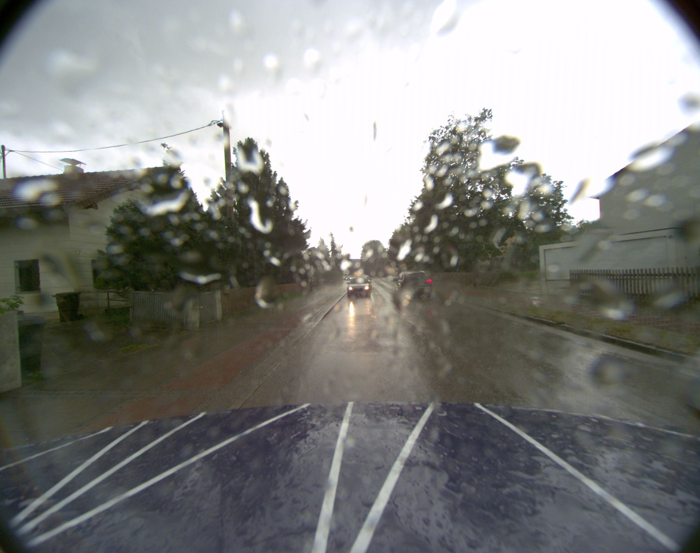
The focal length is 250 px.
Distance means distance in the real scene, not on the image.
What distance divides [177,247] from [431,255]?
82.1 ft

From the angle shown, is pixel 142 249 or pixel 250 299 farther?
pixel 250 299

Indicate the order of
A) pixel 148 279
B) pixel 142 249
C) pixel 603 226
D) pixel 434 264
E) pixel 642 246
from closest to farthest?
pixel 142 249 < pixel 148 279 < pixel 642 246 < pixel 603 226 < pixel 434 264

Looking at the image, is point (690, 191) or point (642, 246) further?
point (690, 191)

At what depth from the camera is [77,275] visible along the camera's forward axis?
8.67m

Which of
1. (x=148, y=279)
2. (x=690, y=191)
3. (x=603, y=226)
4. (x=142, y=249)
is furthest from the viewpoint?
(x=603, y=226)

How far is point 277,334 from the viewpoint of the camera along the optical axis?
7.15 meters

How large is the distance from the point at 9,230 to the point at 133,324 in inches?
244

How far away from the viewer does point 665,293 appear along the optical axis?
23.6 ft

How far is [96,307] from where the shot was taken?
9208 mm

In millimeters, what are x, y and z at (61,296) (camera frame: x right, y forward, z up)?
(-10012, 8478, -607)

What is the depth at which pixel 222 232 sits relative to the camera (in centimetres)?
897

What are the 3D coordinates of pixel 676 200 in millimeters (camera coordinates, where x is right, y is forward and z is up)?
(21213, 16062, 5151)

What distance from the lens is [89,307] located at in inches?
353

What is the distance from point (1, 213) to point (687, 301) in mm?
20510

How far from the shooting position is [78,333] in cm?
715

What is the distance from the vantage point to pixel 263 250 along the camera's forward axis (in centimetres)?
1490

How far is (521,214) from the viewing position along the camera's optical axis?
21.4 meters

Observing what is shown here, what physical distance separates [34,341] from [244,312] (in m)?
6.44

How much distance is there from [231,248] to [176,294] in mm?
2433

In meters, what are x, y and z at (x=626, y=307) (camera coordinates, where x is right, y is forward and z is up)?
(8.89, 7.93, -0.93)

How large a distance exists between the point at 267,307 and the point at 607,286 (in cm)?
1412

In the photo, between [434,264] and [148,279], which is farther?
[434,264]
